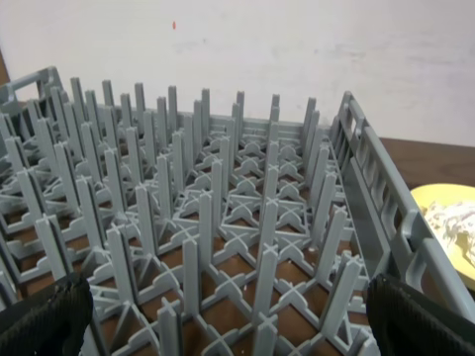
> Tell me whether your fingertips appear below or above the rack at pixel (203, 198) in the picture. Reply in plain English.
The fingertips appear below the rack at pixel (203, 198) in the picture.
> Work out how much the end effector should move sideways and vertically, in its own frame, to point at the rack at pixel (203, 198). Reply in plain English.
Move 17 mm left and 54 mm down.
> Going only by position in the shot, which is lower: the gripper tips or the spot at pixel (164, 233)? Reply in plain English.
In the shot, the gripper tips appear lower than the spot at pixel (164, 233).
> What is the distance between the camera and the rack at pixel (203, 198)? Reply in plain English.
Approximately 256 mm.
